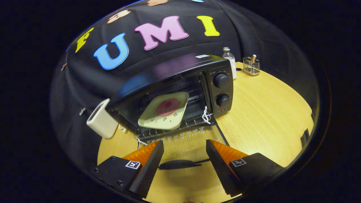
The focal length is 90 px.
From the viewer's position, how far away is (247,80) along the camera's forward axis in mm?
384

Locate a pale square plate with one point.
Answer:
(150, 120)

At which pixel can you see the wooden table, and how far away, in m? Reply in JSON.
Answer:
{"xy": [262, 112], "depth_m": 0.221}

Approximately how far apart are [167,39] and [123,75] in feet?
1.514

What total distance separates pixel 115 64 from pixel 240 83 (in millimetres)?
858

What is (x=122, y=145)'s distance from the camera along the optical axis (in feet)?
0.969

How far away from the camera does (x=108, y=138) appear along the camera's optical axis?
0.353 meters

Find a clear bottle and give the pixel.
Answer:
(231, 59)

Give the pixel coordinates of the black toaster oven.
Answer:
(180, 81)

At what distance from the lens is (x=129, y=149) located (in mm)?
271

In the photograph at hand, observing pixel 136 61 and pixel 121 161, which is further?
pixel 136 61

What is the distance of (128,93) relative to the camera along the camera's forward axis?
168mm

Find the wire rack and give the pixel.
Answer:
(194, 120)

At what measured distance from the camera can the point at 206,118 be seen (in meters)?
0.230

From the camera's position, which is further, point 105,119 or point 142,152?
point 105,119

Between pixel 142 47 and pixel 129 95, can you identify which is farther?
pixel 142 47

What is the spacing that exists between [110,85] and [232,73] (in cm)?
87.9

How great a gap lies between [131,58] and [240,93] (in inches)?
29.59

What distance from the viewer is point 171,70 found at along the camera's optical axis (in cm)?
18.2

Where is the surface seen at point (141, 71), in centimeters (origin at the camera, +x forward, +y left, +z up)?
(62.3, 32.9, 30.2)

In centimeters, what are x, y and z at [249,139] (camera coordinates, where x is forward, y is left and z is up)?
(18.3, -17.7, -10.7)

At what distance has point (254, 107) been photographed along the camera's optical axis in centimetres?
25.3

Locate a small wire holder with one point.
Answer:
[250,66]
